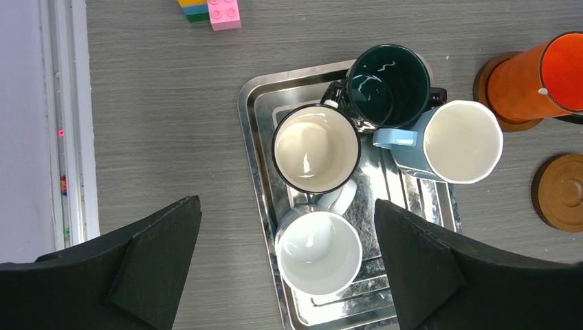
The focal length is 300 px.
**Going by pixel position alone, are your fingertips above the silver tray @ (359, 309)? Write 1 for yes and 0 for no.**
1.

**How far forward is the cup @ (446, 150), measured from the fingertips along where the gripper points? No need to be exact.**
In the pointing direction, the distance still to close between the jaws and the cup @ (446, 150) is 14 cm.

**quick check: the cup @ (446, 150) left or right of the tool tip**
To line up with the cup @ (446, 150), the gripper must shift right.

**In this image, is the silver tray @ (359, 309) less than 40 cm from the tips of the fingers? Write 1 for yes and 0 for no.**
1

